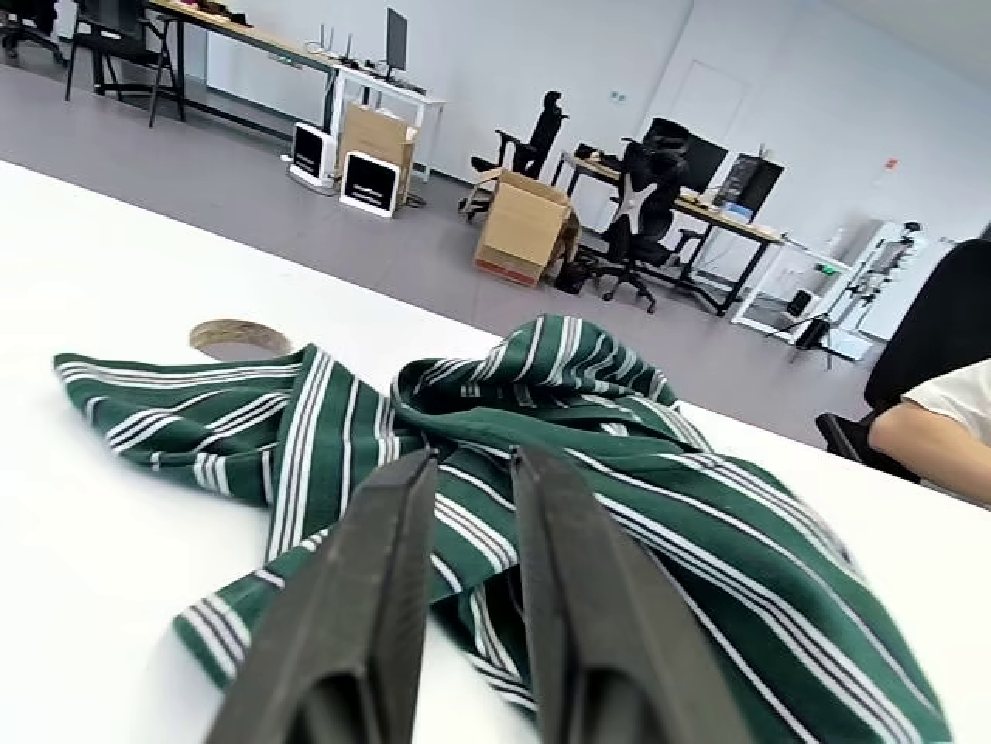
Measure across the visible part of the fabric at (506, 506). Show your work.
Real span ≈ 16.7 cm
Edge pixels: (488, 681), (526, 325)
Apparent span = √((526 − 488)² + (681 − 325)²) = 358 px
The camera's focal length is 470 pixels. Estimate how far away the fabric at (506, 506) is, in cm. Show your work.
Distance from the camera = focal length × real span ÷ apparent span = 470 × 16.7 ÷ 358 = 21.9 cm
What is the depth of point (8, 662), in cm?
13.3
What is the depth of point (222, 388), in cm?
23.4
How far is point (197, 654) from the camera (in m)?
0.15
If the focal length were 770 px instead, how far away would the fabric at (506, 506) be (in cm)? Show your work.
Distance from the camera = focal length × real span ÷ apparent span = 770 × 16.7 ÷ 358 = 35.9 cm
